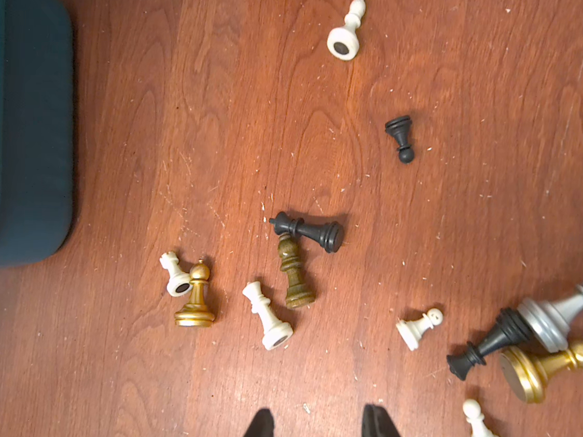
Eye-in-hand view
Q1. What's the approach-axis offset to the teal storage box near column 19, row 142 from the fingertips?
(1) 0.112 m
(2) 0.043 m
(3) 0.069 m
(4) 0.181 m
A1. (4) 0.181 m

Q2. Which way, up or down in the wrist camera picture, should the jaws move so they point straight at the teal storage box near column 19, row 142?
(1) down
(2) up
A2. (2) up

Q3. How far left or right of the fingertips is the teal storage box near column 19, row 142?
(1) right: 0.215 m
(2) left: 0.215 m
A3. (2) left: 0.215 m

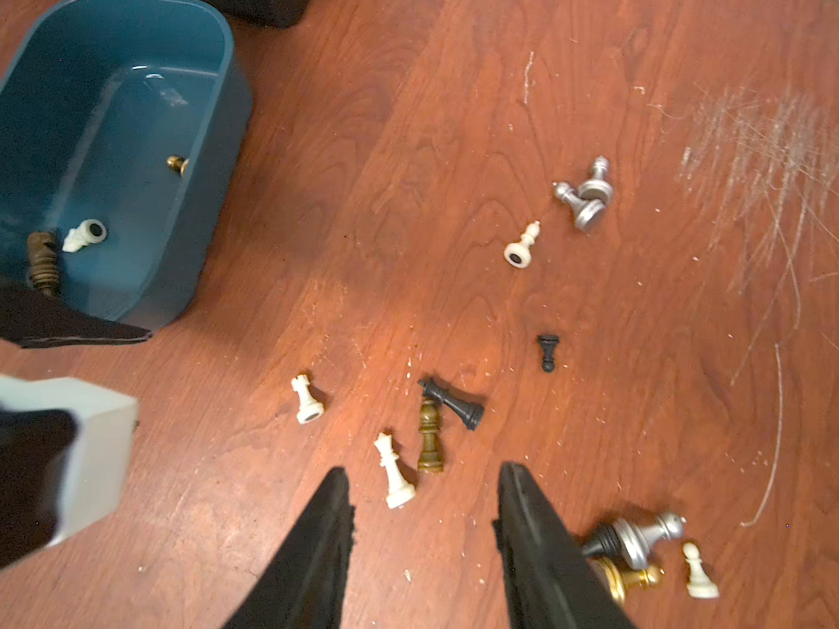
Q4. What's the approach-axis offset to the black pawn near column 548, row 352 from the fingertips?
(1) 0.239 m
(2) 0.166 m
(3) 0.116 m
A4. (2) 0.166 m

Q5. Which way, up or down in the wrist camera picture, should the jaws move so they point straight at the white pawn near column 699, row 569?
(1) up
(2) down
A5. (2) down

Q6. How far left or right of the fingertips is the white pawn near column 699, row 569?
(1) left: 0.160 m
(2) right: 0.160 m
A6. (2) right: 0.160 m

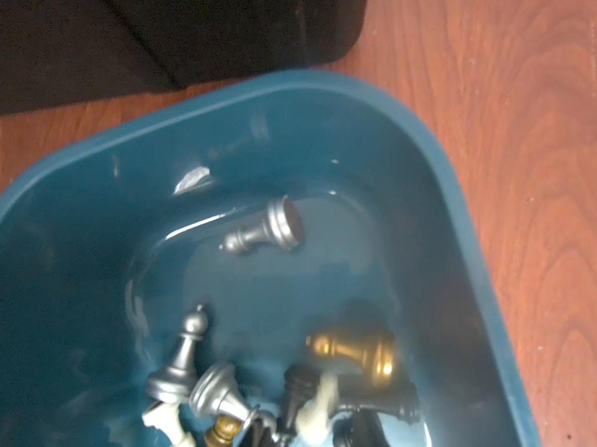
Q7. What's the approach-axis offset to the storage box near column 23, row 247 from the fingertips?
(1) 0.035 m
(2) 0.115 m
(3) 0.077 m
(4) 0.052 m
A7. (1) 0.035 m

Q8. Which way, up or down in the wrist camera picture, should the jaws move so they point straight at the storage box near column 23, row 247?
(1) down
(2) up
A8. (2) up

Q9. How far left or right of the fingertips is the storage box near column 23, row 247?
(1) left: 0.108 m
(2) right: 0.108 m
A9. (1) left: 0.108 m

